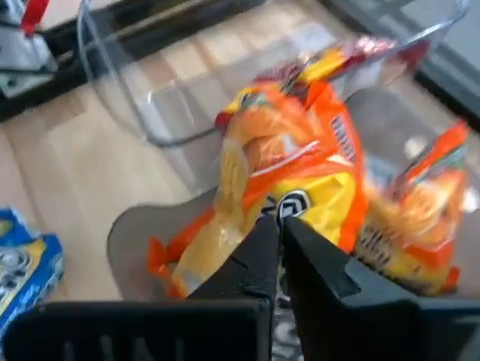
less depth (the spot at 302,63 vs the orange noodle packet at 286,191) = orange noodle packet at 286,191
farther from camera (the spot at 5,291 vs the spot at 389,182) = spot at 5,291
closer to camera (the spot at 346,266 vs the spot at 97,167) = spot at 346,266
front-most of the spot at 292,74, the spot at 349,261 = spot at 349,261
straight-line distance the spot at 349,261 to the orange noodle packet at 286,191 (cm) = 6.7
